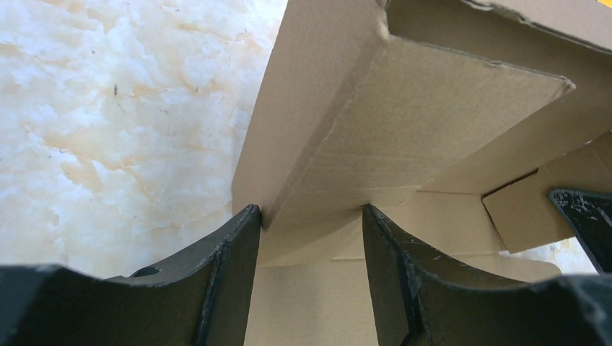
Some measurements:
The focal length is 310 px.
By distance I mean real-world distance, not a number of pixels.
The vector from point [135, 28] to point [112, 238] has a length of 16.4 centimeters.
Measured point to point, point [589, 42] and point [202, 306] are 13.7 centimeters apart.
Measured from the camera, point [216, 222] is 22.0 centimeters away.
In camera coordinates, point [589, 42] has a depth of 9.8 centimeters.
